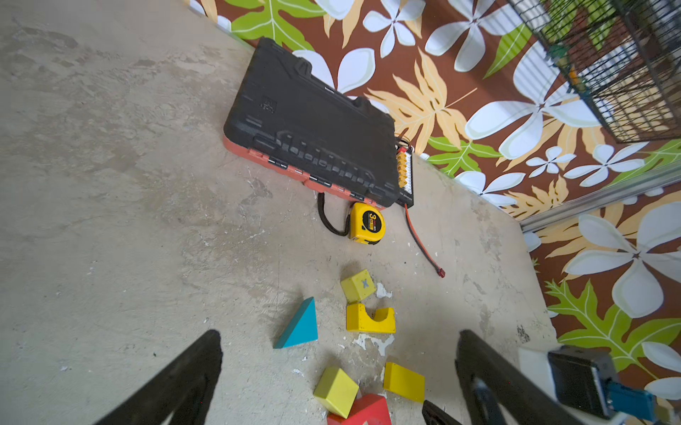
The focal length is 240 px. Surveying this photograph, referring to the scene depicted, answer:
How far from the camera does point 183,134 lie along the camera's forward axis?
294 millimetres

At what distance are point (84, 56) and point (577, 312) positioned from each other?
3.477ft

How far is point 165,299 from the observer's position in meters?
0.222

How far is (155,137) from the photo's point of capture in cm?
27.5

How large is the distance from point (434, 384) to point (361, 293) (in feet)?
0.577

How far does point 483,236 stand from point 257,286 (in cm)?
55.3

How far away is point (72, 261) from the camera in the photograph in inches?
7.88

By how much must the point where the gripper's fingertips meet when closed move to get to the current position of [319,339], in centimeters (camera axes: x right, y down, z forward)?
(-2.2, 9.2, 18.7)

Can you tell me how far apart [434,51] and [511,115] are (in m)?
0.225

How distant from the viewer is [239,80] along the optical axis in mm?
375

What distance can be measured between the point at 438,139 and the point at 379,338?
44.9 centimetres

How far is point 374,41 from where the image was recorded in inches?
16.83

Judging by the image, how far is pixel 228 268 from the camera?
0.856 ft

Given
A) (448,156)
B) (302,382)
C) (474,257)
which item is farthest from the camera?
(448,156)

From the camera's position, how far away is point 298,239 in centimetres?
31.9

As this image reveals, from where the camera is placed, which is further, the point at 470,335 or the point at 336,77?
the point at 336,77

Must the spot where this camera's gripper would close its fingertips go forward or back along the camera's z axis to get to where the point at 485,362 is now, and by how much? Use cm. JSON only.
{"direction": "back", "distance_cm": 1.7}

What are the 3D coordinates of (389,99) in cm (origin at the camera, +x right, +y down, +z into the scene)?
(10.8, -22.1, 51.0)

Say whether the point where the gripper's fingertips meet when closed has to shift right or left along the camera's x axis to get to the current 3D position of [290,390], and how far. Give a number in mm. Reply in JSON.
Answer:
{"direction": "left", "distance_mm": 49}

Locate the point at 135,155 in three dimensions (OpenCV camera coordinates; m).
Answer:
(-0.219, -0.055, 0.257)

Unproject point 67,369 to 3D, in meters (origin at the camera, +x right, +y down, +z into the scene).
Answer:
(-0.201, 0.111, 0.177)

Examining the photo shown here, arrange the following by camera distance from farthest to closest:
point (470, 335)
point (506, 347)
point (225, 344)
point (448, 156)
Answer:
1. point (448, 156)
2. point (506, 347)
3. point (225, 344)
4. point (470, 335)

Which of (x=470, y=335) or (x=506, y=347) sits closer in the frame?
(x=470, y=335)

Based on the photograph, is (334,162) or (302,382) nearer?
(302,382)

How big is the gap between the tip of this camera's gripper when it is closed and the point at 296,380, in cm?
20.1

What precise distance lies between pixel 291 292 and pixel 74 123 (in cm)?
27.5

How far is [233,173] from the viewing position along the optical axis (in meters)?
0.307
